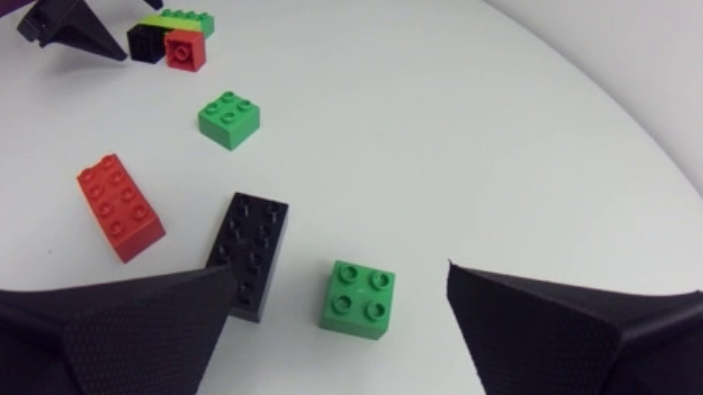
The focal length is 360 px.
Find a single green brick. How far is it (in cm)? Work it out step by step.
Location: (357, 295)
Edge pixels: (326, 293), (390, 308)
Size in the image = √((390 - 326)² + (308 - 293)²) = 66 px
Actual size ≈ 3.1 cm
Distance = focal length · actual size / size in the image = 360 · 3.1 / 66 = 16.9 cm
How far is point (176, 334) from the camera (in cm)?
7.0
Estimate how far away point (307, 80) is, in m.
0.299
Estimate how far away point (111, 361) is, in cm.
4.6
